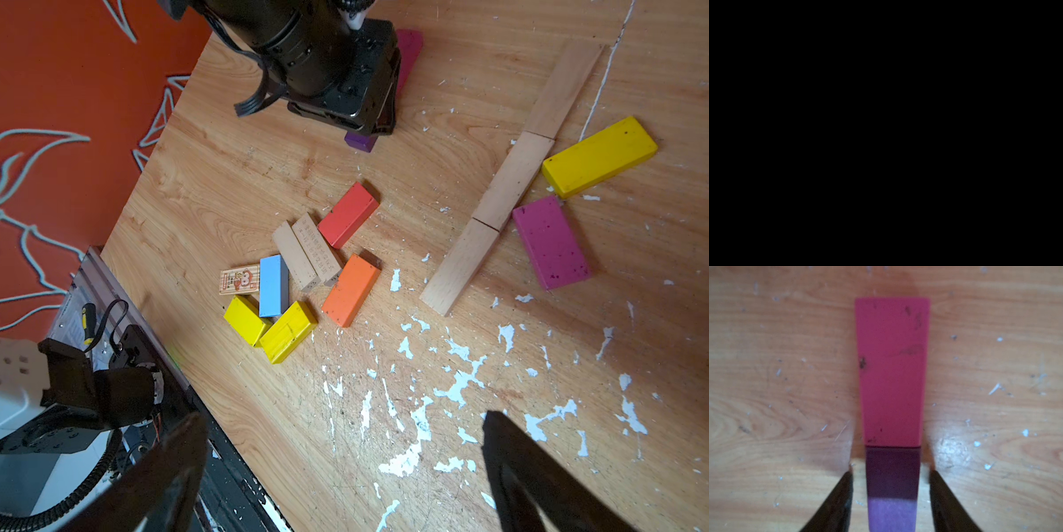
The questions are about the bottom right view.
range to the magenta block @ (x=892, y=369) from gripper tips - 6.8 cm
